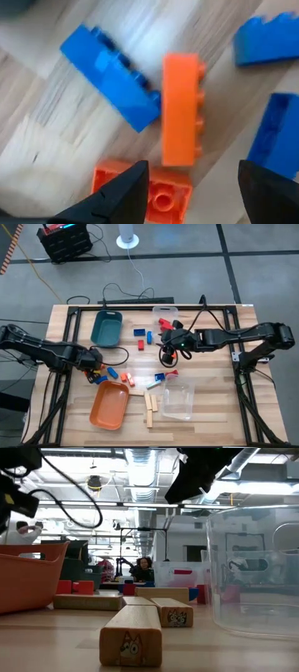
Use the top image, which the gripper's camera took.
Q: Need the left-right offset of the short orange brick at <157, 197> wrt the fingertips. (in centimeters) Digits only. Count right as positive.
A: -2.0
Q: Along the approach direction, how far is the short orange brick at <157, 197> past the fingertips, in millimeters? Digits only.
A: 36
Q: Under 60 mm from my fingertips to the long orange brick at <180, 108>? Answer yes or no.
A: Yes
